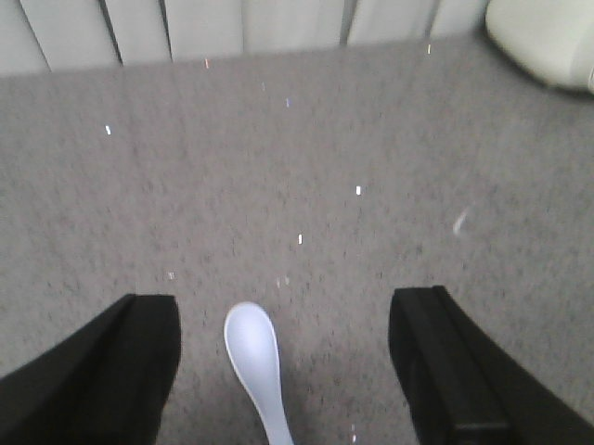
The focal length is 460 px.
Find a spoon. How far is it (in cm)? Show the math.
Position in the image: (251, 337)
Edges: (238, 378), (279, 371)
Apparent size = √((279 - 238)² + (378 - 371)²) = 42 px
Actual size ≈ 2.9 cm
Distance from the camera = focal length × actual size / apparent size = 460 × 2.9 / 42 = 31.8 cm
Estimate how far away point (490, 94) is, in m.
0.551
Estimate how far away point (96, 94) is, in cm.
51.8
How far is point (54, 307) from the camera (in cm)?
35.9
